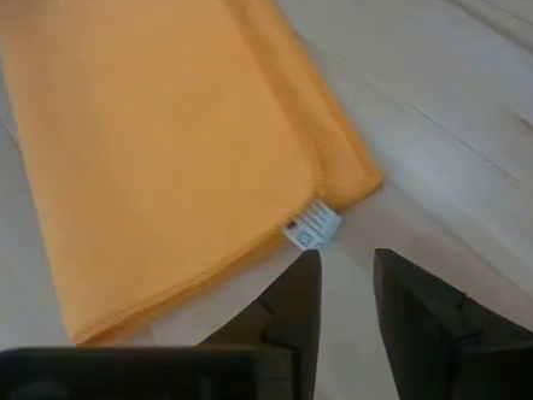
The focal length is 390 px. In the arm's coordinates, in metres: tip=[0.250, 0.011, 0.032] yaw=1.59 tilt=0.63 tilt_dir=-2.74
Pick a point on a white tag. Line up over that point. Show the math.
White tag: at (314, 228)
Where the gripper would land: (368, 269)
Offset right in the picture ≈ -0.021 m
Offset up in the picture ≈ 0.017 m
Picture right, in the arm's axes = (cos(yaw), sin(yaw)) = (cos(1.59), sin(1.59)) = (-0.019, 1.000)
Picture up, in the arm's axes = (-sin(yaw), cos(yaw)) = (-1.000, -0.019)
Move = offset right * picture right + offset up * picture up = -0.021 * (-0.019, 1.000) + 0.017 * (-1.000, -0.019) = (-0.017, -0.021) m
Goal = tip + move = (0.250, 0.011) + (-0.017, -0.021) = (0.233, -0.010) m
Distance to move = sqrt((-0.017)^2 + (-0.021)^2) = 0.027 m
Already lined up (within 0.02 m)? 0.027 >= 0.02, so no
